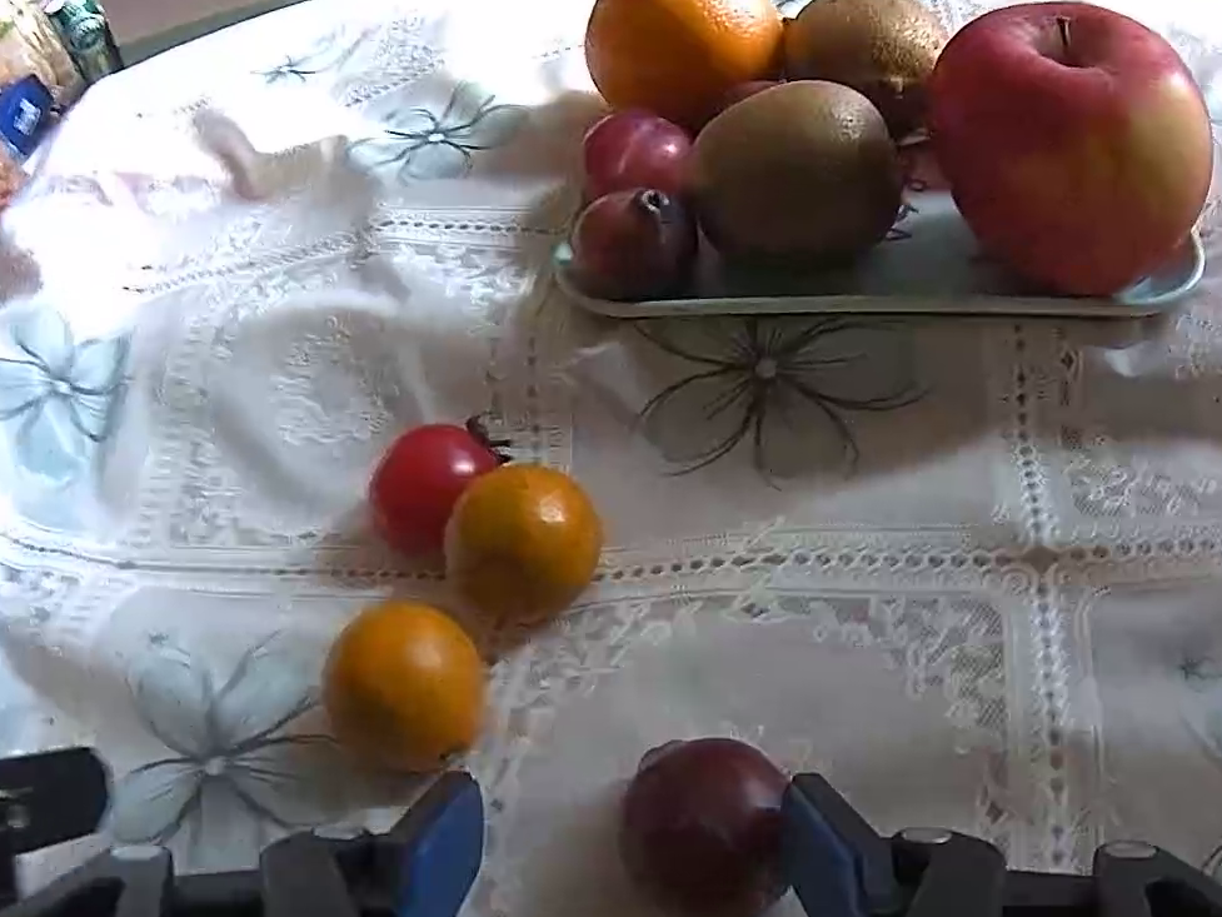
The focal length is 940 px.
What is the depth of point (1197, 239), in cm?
21.7
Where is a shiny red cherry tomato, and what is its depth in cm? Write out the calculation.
Position in the image: (430, 487)
Opposite edges: (386, 540), (476, 417)
Apparent size = sqrt((476 - 386)^2 + (540 - 417)^2) = 152 px
Physical size ≈ 4.2 cm
Depth = focal length * physical size / apparent size = 940 * 4.2 / 152 = 26.0 cm
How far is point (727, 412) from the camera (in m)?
0.251
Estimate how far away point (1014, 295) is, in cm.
22.6
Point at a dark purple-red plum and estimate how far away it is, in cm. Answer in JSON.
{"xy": [702, 831], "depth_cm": 16.7}
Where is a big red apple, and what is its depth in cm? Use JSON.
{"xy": [1071, 143], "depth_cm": 17.8}
